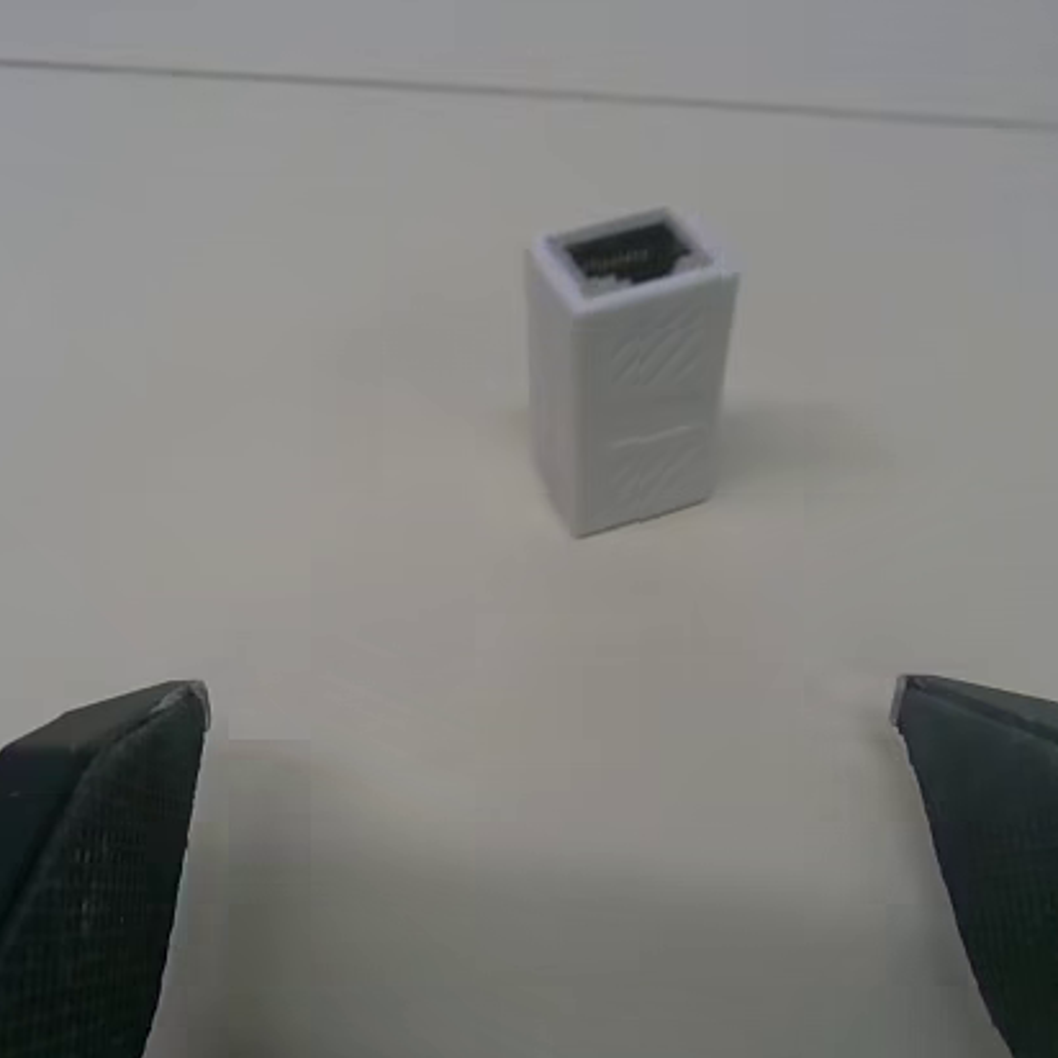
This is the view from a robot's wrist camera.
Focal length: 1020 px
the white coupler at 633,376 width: 2.2 centimetres
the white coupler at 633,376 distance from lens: 10.9 centimetres
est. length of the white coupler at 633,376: 3.6 centimetres
